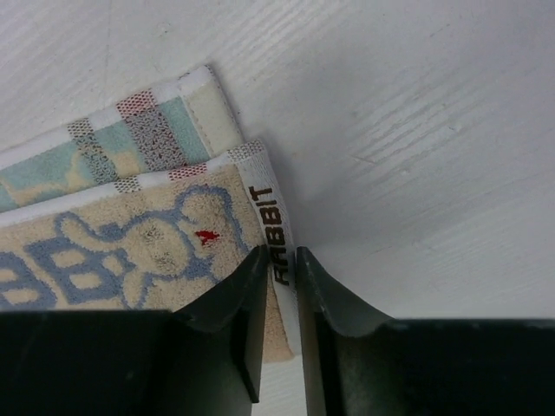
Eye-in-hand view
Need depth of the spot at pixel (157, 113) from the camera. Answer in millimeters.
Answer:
137
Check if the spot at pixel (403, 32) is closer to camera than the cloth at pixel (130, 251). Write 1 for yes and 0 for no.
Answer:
1
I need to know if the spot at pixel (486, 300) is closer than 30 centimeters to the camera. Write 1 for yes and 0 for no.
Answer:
1
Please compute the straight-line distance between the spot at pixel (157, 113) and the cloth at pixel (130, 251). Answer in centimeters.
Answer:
6.9
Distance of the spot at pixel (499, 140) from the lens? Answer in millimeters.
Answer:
131
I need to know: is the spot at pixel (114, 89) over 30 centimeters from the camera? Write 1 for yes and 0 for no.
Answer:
0
